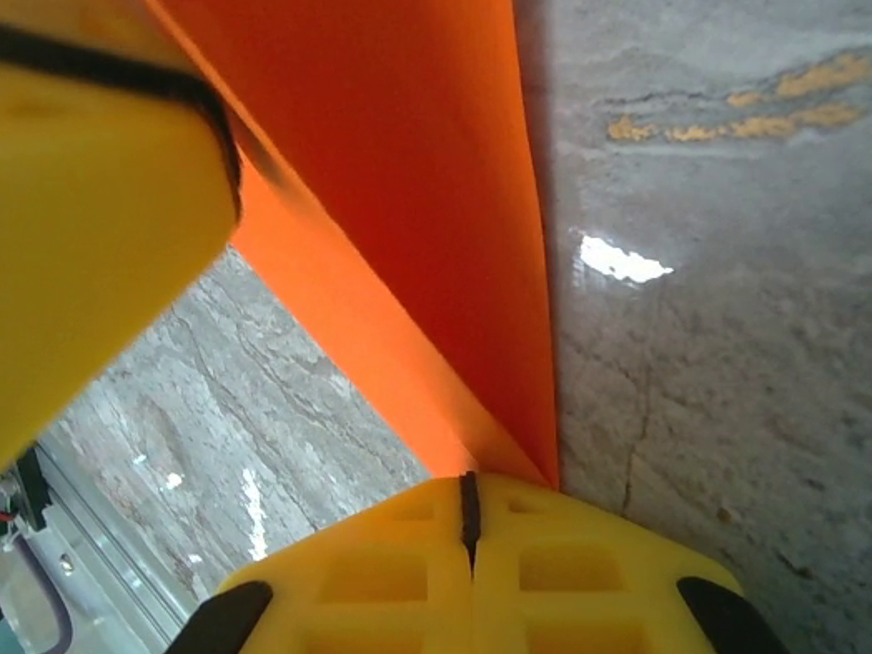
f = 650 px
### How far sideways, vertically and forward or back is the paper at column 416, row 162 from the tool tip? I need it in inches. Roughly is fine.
left: 0, then up: 2, then back: 0

